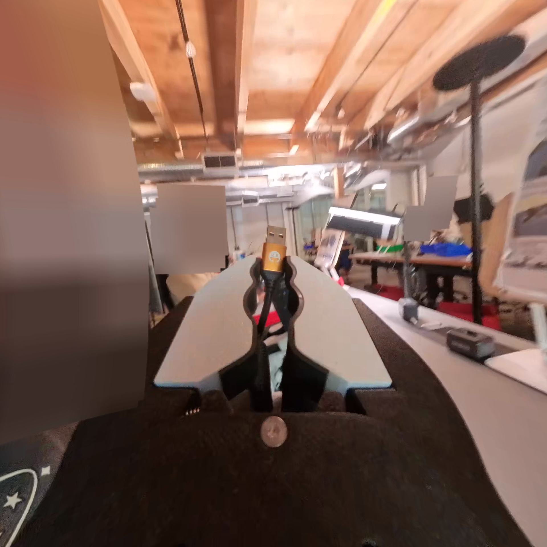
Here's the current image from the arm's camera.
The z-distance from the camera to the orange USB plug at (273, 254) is fourteen centimetres.
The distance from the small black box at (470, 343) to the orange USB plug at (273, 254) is sixty-three centimetres.
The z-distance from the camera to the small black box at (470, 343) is fifty-three centimetres.
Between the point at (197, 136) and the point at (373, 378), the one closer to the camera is the point at (373, 378).
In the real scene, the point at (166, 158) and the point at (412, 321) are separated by five hundred fifty-two centimetres, point to point.
